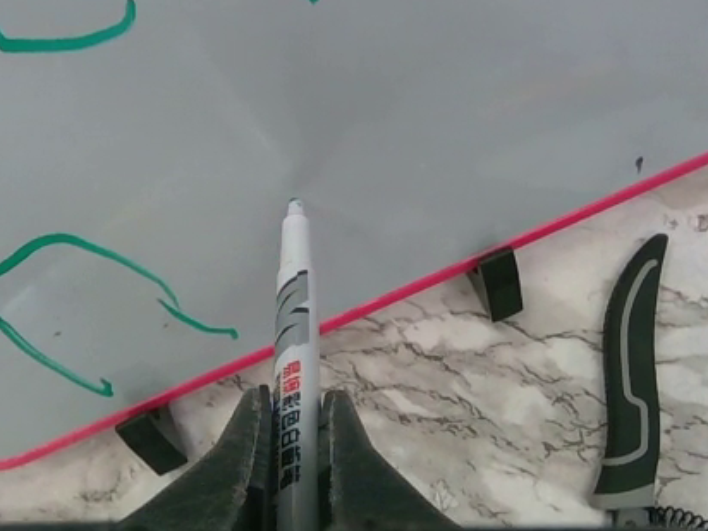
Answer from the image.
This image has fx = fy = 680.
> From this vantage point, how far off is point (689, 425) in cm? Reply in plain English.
Approximately 24.4 cm.
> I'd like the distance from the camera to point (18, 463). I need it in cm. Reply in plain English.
Roughly 25.0 cm.
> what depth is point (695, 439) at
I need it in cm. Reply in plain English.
About 24.3 cm.
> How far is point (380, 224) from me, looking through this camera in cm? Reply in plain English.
Roughly 22.0 cm from the viewpoint.
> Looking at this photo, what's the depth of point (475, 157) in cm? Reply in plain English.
About 21.2 cm from the camera.
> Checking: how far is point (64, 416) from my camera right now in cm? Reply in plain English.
I'd estimate 24.0 cm.
